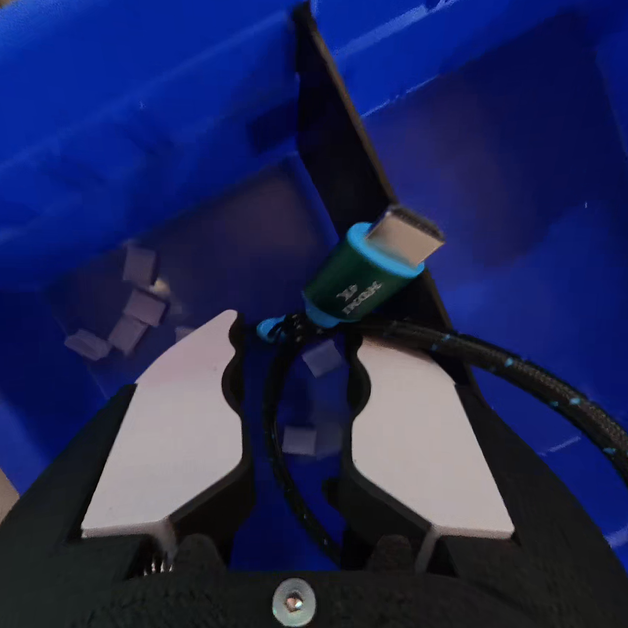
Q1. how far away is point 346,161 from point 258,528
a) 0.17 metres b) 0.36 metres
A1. a

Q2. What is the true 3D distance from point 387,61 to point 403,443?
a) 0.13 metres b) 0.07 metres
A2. a

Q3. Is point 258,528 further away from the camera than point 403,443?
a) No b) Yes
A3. b

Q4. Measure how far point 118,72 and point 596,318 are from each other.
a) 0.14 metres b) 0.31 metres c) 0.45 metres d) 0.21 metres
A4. d

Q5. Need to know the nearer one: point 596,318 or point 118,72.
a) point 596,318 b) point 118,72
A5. b

